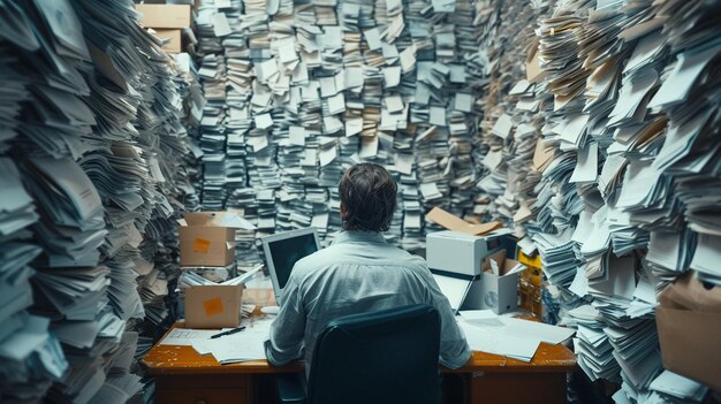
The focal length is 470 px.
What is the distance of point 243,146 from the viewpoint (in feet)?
11.4

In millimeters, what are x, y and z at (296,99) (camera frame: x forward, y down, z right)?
(3465, -754, -470)

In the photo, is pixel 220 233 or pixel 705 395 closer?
pixel 705 395

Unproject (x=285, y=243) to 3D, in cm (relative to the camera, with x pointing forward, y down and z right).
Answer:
(207, 18, -33)

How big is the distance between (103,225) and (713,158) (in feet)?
4.46

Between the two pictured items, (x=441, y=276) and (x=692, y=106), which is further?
(x=441, y=276)

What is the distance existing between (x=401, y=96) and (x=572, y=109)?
75.6 inches

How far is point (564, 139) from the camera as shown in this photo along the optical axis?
168 centimetres

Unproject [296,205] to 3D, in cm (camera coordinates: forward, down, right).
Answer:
(351, 3, -48)

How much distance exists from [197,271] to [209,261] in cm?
10

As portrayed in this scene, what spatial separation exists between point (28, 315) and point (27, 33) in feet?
1.70

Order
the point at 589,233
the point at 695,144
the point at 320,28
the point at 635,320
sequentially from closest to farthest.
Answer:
the point at 695,144 → the point at 635,320 → the point at 589,233 → the point at 320,28

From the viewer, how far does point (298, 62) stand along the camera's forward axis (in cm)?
345

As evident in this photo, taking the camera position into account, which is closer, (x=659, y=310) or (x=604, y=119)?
(x=659, y=310)

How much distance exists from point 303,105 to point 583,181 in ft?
7.67

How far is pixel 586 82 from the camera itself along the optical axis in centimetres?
157

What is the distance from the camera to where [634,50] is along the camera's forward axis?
1.30 m

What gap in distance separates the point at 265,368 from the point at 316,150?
2.13m

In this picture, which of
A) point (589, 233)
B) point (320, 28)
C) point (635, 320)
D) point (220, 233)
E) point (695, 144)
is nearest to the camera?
point (695, 144)

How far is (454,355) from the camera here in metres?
1.58

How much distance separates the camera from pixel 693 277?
1.03 meters

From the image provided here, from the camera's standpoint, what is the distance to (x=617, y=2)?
136 cm

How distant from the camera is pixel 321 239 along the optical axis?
349 centimetres
